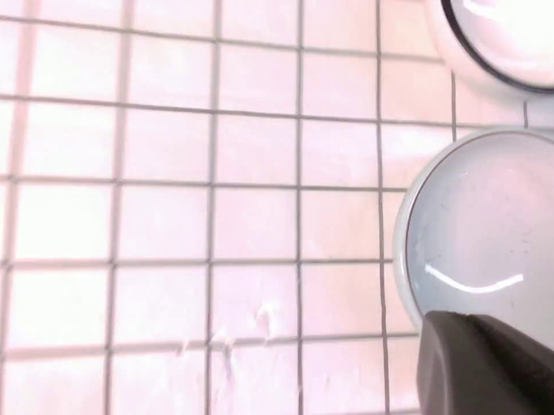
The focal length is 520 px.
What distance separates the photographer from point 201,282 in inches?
10.00

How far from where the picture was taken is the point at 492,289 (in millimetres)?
290

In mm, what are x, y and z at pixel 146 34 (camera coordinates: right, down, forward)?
(-65, -87, 262)

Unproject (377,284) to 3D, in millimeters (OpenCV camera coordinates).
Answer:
(53, 41, 275)

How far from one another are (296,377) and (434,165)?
0.130 meters

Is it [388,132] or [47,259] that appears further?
[388,132]

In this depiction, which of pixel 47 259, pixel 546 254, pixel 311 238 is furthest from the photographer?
pixel 546 254

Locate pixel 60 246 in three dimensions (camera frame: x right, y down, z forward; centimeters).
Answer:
(-10.1, 1.8, 24.1)

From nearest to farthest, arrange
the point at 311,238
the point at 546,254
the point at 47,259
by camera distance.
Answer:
the point at 47,259 → the point at 311,238 → the point at 546,254

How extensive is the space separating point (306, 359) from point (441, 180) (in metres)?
0.122

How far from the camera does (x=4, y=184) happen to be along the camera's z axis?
0.783ft

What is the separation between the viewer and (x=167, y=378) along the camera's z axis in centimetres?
24.5

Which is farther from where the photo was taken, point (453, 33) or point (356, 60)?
point (356, 60)

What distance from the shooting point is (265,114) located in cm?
27.2

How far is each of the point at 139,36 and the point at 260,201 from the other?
0.102 metres

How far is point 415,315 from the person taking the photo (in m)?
0.264

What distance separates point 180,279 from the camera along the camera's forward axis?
0.252 meters

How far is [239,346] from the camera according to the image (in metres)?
0.255

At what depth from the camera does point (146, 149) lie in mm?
255

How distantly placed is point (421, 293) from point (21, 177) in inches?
8.19

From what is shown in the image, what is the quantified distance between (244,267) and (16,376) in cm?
11.4

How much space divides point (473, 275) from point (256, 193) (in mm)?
128

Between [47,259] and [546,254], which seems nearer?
[47,259]
